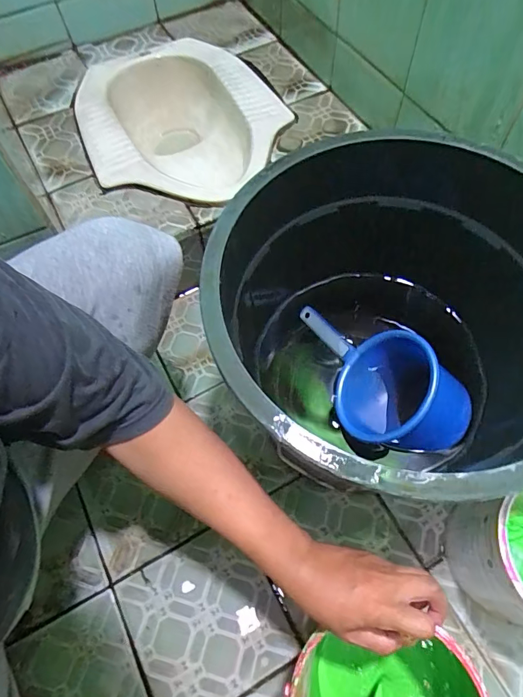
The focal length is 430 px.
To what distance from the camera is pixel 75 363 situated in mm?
347

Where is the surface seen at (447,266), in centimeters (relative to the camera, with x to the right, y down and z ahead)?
(25.8, -11.3, 59.8)

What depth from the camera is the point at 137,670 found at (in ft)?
1.91

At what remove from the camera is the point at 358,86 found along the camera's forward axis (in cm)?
97.8

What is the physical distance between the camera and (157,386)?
40.4cm

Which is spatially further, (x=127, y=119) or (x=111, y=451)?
(x=127, y=119)

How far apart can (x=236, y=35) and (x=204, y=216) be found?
2.571ft

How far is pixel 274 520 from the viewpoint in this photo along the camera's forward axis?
0.42 metres

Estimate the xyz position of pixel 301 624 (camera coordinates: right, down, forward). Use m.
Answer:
(0.056, 0.382, 0.595)

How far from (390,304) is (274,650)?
522mm

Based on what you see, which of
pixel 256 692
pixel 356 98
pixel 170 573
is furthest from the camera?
pixel 356 98

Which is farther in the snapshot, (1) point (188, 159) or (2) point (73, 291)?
(1) point (188, 159)

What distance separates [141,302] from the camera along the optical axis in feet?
1.42

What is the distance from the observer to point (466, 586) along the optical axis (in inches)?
23.14

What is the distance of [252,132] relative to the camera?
903 mm

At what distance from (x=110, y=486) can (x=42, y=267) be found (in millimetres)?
415

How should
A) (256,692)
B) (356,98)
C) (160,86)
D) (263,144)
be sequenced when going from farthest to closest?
1. (160,86)
2. (356,98)
3. (263,144)
4. (256,692)

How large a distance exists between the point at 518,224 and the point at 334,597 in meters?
0.45

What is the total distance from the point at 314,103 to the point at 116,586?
0.97 meters

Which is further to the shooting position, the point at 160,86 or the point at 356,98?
the point at 160,86

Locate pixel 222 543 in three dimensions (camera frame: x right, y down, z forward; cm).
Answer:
(-5.8, 29.4, 64.9)

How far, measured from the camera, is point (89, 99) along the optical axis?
1.00m

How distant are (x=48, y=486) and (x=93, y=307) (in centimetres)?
21.1
